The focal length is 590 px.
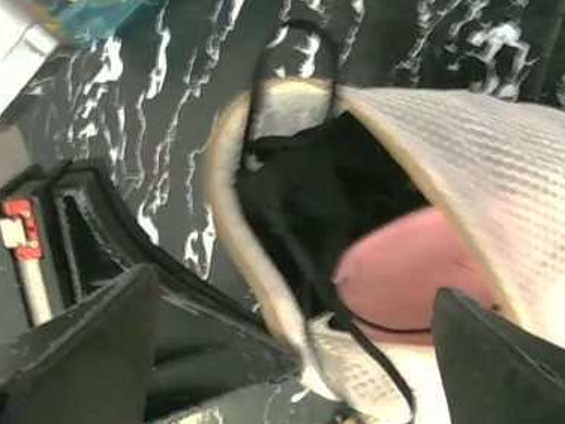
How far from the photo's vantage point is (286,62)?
15.31 inches

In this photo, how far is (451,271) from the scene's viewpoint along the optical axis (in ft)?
0.798

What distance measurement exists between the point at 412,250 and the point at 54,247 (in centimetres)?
13.8

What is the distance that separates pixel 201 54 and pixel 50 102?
0.176 meters

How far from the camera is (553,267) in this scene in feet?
0.714

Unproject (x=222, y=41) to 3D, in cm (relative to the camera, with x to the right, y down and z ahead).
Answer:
(-4.2, -12.0, 41.6)

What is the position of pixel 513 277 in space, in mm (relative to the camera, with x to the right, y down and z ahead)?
(83, 24, 209)

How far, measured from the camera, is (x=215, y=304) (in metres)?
0.234

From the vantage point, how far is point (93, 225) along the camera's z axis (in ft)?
0.657

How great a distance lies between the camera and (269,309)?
0.796 ft

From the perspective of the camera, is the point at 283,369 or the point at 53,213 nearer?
the point at 53,213

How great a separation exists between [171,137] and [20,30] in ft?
0.896

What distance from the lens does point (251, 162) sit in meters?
0.243

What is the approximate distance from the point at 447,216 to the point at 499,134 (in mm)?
44

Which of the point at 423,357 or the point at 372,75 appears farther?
the point at 372,75

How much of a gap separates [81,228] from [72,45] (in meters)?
0.061

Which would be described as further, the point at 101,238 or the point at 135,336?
the point at 101,238

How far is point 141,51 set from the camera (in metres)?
0.458

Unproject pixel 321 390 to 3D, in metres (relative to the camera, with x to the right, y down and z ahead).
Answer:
(0.017, 0.077, 0.252)

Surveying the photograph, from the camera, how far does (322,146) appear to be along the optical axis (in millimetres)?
239

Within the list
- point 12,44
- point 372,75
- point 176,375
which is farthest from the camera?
point 372,75

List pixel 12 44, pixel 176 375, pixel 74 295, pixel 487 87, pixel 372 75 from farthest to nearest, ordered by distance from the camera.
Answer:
1. pixel 372 75
2. pixel 487 87
3. pixel 176 375
4. pixel 74 295
5. pixel 12 44

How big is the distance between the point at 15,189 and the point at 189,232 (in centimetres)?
25.6
